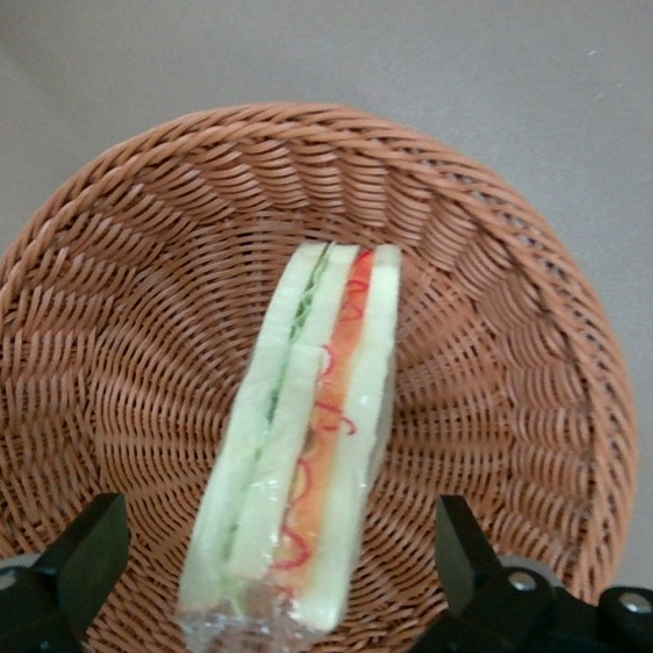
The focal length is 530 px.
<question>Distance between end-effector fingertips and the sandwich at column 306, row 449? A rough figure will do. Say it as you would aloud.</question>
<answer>Two centimetres</answer>
